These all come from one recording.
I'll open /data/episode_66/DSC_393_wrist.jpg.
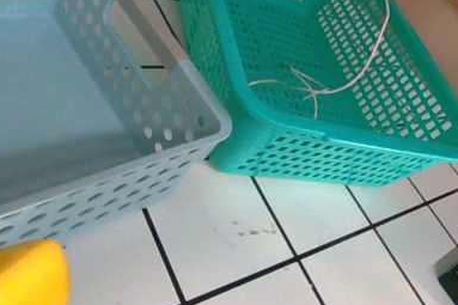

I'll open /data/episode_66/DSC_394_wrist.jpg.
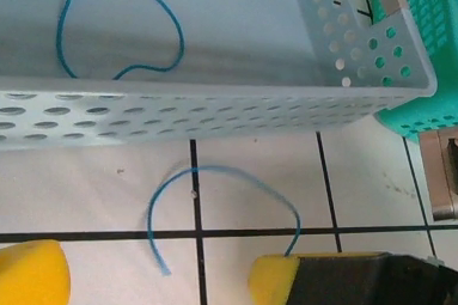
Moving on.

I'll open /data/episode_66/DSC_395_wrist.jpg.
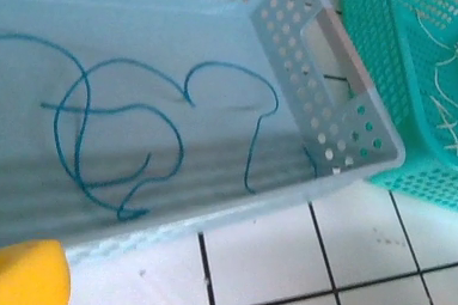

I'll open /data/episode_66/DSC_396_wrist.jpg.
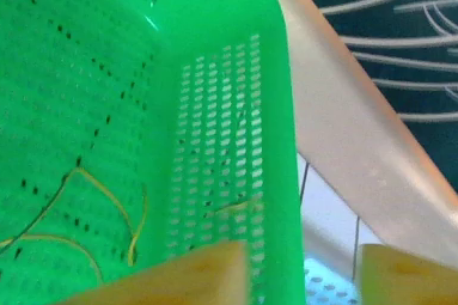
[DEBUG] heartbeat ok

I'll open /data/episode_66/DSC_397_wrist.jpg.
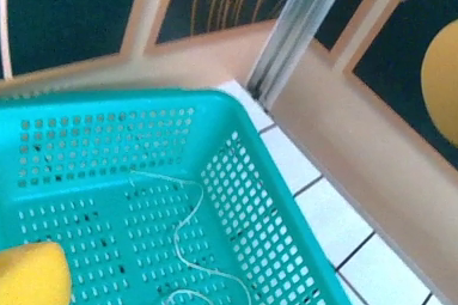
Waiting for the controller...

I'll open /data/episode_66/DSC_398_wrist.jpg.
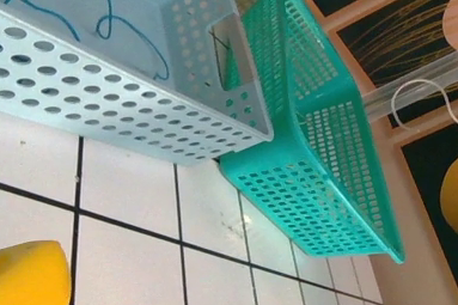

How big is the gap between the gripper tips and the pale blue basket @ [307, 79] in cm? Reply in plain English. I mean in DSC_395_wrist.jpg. Straight-line range from the fingertips to the pale blue basket @ [307, 79]: 31.6 cm.
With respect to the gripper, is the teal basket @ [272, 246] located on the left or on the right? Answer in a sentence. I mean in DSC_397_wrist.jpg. In the photo, the teal basket @ [272, 246] is found to the left of the gripper.
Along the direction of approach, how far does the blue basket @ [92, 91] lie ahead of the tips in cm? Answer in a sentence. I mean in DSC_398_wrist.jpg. Along the tool axis, the blue basket @ [92, 91] sits beyond the tool tip by 17.2 cm.
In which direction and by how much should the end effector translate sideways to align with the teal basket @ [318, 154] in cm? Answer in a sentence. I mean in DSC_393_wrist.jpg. To line the gripper up with the teal basket @ [318, 154], it needs to move 1.7 cm to the right.
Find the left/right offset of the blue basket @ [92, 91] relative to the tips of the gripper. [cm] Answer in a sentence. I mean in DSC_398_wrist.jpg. In the left-right direction, the blue basket @ [92, 91] is displaced from the claw by 11.7 cm to the left.
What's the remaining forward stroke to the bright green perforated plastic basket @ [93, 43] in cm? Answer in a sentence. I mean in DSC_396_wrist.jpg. The axial distance from the jaws to the bright green perforated plastic basket @ [93, 43] is 23.3 cm.
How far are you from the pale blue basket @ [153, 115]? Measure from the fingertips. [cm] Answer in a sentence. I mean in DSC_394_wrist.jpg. The pale blue basket @ [153, 115] sits 12.7 cm from the gripper's fingertips.
